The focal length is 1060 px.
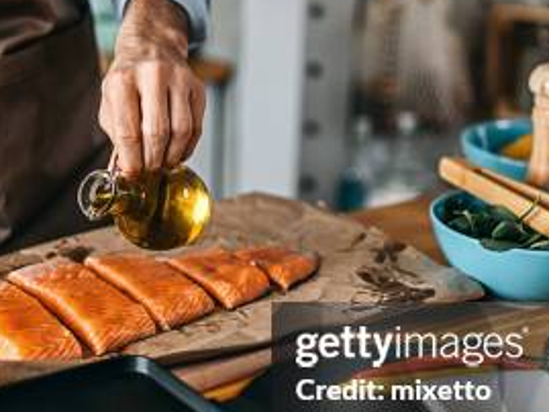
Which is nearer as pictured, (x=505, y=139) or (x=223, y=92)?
(x=505, y=139)

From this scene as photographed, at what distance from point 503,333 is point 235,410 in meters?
0.29

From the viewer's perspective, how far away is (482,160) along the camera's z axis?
1.45 meters

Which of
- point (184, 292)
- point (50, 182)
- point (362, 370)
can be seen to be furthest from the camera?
point (50, 182)

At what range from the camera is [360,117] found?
312 cm

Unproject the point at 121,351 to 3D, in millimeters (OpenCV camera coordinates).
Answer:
(-162, 155, 1114)

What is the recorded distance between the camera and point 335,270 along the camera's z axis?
1.34 m

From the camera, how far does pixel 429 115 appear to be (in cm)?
303

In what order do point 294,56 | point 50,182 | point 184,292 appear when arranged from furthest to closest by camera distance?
point 294,56
point 50,182
point 184,292

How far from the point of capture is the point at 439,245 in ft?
4.48

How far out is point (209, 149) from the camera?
9.96 ft

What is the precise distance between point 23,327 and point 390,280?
0.45 metres

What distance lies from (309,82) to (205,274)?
72.4 inches

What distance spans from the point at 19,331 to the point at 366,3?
2090 millimetres

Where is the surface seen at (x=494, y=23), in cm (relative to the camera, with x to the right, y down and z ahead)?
(59, -49, 296)

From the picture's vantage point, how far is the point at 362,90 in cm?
308

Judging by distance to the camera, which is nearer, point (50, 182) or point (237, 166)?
point (50, 182)

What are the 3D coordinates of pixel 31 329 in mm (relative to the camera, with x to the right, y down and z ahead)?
(-254, 130, 1092)

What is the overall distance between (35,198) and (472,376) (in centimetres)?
74

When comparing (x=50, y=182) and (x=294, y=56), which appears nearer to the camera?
(x=50, y=182)

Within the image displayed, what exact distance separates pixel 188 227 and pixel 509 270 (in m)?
0.36

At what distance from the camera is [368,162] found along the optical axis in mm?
3134

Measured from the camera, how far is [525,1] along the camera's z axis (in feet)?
10.1
